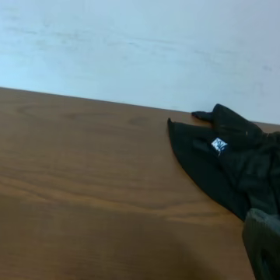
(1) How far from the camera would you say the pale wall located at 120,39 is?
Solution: 0.544 m.
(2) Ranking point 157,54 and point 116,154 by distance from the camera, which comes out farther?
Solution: Point 157,54.
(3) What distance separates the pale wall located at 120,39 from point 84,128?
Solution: 0.212 m.
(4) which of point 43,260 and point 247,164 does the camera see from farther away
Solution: Point 247,164.
